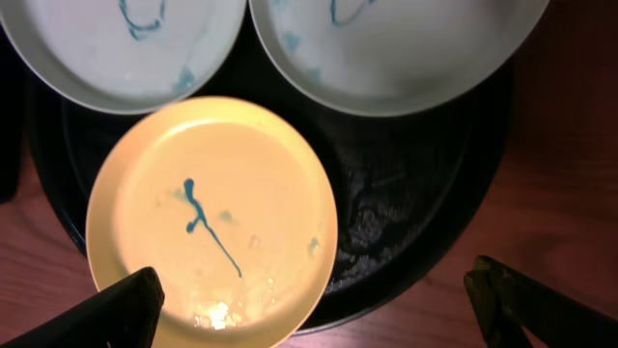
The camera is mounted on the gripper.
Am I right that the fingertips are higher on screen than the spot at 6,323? yes
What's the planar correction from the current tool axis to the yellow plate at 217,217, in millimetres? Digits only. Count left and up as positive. 67, -56
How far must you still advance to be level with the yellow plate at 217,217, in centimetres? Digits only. 12.7
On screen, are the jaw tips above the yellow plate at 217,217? no
